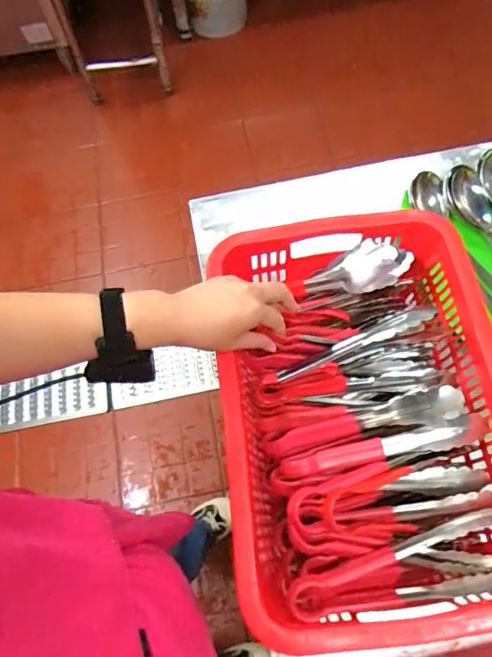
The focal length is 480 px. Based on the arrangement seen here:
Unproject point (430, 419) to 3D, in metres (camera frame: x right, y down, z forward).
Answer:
(0.202, 0.100, 0.529)

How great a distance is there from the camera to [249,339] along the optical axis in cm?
53.4

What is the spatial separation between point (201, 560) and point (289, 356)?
0.912 m

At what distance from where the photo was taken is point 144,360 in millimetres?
497

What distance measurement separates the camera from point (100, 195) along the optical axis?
1878 millimetres

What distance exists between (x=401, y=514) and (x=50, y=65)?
2291 millimetres

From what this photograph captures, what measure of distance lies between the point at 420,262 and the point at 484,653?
0.467m

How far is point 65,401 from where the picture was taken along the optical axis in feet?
4.946

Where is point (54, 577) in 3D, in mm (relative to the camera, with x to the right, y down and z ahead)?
(-111, 144, 280)

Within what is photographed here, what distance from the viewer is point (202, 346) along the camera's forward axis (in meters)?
0.497

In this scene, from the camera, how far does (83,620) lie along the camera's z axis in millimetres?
285

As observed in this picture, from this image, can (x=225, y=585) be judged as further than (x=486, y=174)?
Yes

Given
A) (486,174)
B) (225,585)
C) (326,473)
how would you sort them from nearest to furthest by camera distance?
(326,473) → (486,174) → (225,585)

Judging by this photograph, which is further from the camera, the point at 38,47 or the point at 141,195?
the point at 38,47

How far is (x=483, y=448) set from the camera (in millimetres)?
539

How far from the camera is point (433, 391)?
51.8 cm

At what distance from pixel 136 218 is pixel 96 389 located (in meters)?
0.703

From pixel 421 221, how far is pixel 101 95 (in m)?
1.934

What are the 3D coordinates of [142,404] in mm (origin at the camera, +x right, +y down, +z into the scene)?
(-315, 232, 1479)

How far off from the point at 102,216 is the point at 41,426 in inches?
32.14

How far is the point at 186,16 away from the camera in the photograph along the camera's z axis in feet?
7.756

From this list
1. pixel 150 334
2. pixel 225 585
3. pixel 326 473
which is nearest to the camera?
pixel 150 334

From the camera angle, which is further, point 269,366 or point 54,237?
point 54,237
